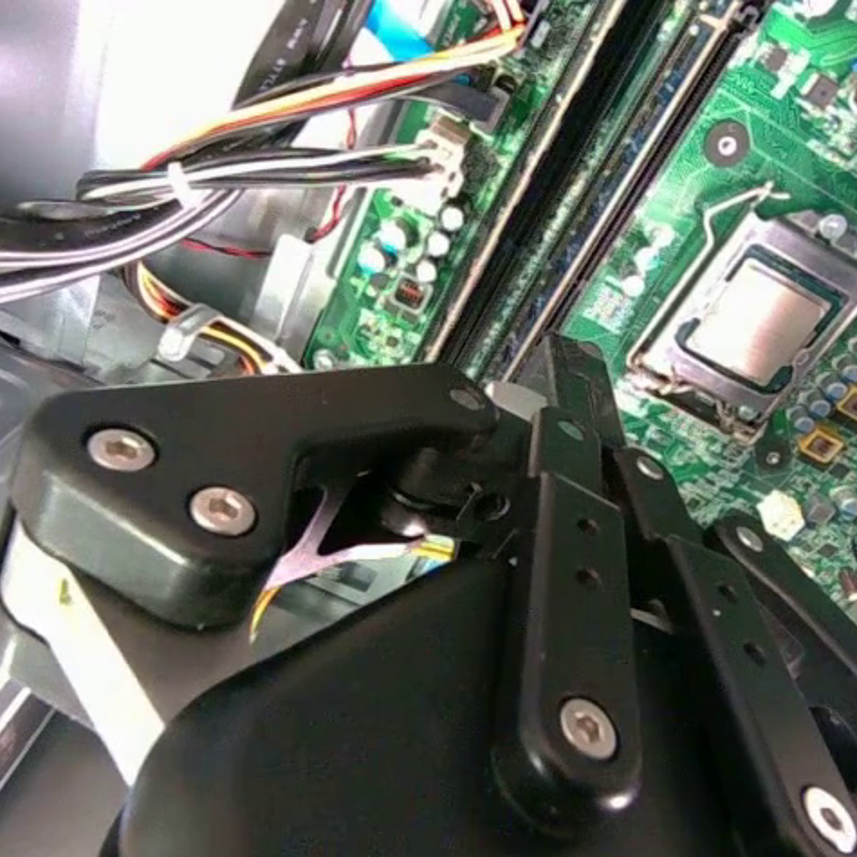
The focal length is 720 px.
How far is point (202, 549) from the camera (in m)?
0.07
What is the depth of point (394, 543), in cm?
11.1
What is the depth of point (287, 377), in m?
0.10
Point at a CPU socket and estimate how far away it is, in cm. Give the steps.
Pixel: (758, 307)
Edges: (677, 405), (822, 232)
Size in pixels = sqrt((822 - 677)**2 + (405 - 232)**2) = 226 px
Actual size ~ 6.8 cm
Depth = focal length * actual size / size in pixels = 720 * 6.8 / 226 = 21.7 cm
